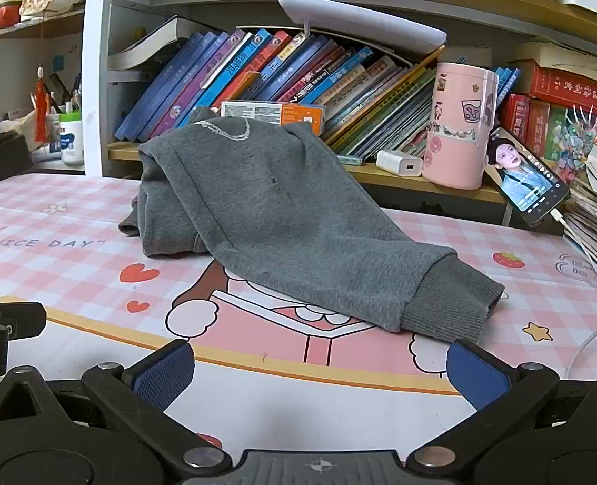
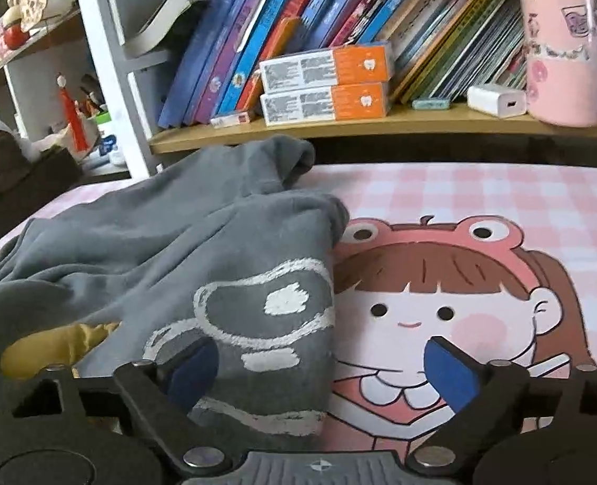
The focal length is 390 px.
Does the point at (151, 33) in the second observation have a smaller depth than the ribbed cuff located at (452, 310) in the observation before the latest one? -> no
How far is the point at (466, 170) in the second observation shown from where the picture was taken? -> 0.346 m
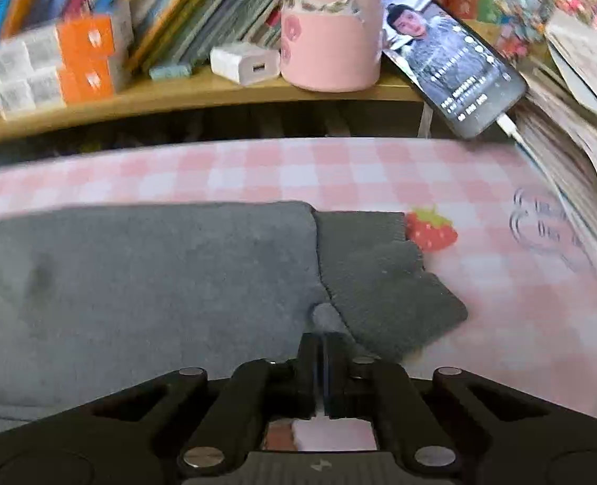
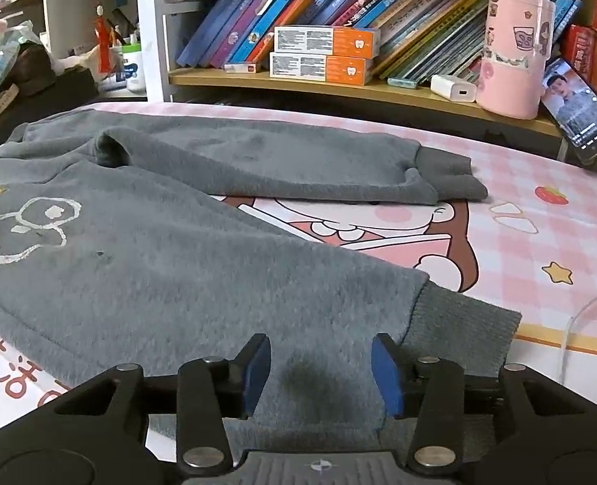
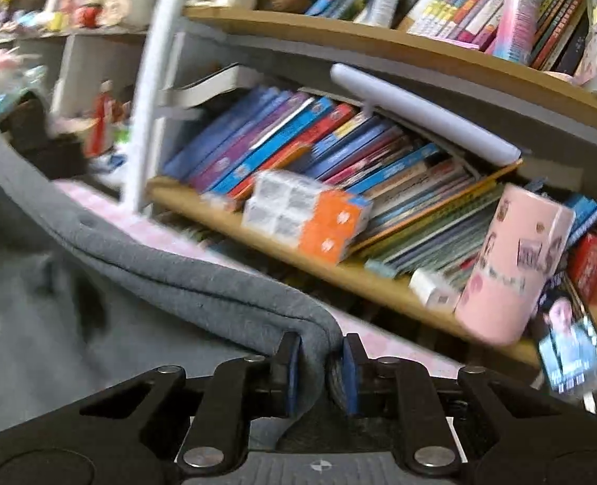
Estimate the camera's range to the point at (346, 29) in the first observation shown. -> 0.482 m
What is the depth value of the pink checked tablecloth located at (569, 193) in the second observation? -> 0.272 m
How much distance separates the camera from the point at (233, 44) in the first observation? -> 0.557 m
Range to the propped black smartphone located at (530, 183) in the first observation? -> 0.456 m
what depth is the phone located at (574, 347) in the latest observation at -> 0.337 m
